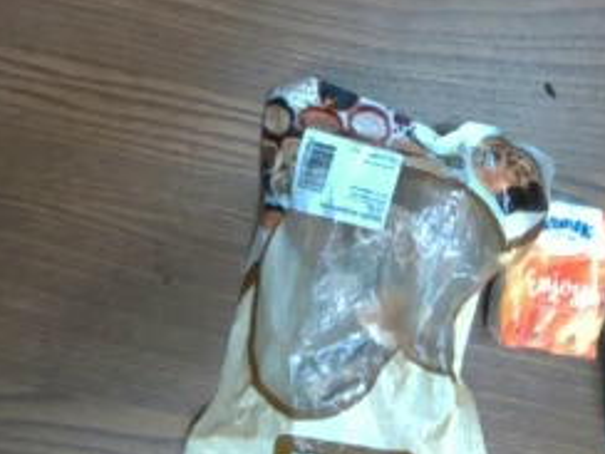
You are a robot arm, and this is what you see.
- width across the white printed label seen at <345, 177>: 48 mm
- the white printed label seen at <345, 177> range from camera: 377 mm
